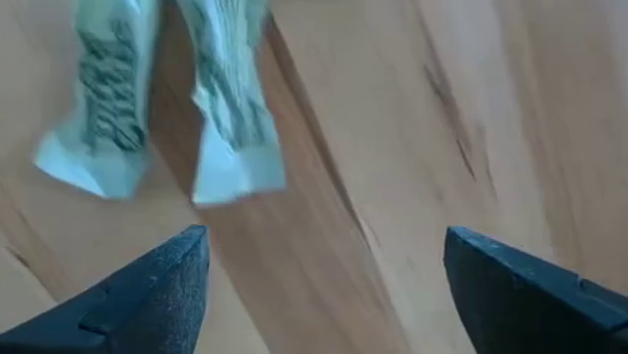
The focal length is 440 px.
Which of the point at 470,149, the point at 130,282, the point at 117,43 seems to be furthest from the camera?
the point at 470,149

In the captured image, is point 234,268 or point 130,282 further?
point 234,268

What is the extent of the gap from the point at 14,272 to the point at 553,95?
169 millimetres

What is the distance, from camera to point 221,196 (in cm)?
11.6

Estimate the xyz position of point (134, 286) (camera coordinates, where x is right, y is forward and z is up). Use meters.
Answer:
(-0.031, 0.073, -0.019)

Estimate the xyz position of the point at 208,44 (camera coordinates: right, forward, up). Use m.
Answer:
(-0.026, 0.106, 0.033)

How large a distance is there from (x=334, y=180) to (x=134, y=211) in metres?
0.060

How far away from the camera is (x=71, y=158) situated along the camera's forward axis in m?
0.111

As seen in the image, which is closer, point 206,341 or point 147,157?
point 147,157

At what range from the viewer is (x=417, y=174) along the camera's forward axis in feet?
0.430

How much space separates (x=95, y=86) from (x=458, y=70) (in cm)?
9.7

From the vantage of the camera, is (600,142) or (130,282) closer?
(130,282)

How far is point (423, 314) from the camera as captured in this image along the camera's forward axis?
0.484 ft

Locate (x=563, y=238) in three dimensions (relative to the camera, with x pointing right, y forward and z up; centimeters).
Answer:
(8.0, 14.3, -1.9)

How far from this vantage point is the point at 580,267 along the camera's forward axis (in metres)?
0.148

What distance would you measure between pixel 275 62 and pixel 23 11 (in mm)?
66

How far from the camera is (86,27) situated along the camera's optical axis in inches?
3.99

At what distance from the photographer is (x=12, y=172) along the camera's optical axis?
0.119 metres

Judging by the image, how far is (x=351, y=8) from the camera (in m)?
0.114

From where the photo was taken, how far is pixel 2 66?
0.110 meters

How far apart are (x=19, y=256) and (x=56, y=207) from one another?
2.1cm

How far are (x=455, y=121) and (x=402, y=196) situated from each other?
2.7 cm

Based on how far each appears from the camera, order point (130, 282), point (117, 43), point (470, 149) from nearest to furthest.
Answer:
point (130, 282) → point (117, 43) → point (470, 149)
